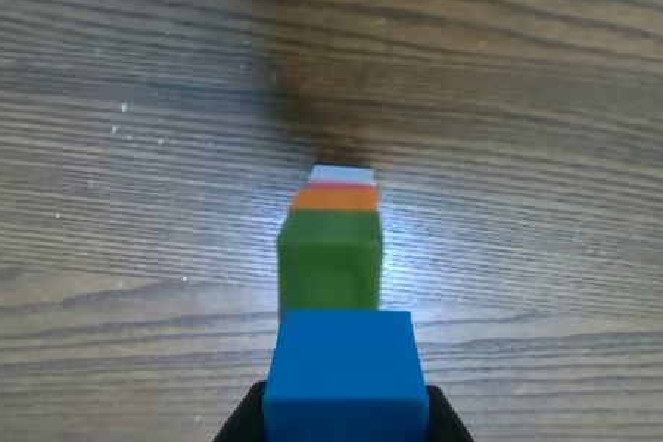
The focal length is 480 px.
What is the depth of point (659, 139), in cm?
20.4
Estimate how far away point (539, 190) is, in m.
0.213
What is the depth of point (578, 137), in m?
0.204
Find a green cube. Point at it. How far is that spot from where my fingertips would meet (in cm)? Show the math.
Where the fingertips would meet: pixel (348, 407), depth ≈ 9.8 cm
Green cube: pixel (332, 239), depth ≈ 11.7 cm
Forward = object depth - fingertip depth = 11.7 - 9.8 = 1.9 cm
Right of the fingertips ≈ -0.4 cm
Down from the fingertips ≈ -3.5 cm
Total distance = √(forward² + right² + down²) = √(1.9² + (-0.4)² + (-3.5)²) = 4.0 cm
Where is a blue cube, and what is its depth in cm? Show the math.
Position in the image: (344, 407)
Edges: (264, 411), (428, 411)
Span in the image = 428 - 264 = 164 px
Actual span ≈ 2.6 cm
Depth = focal length × actual span / span in the image = 480 × 2.6 / 164 = 7.6 cm
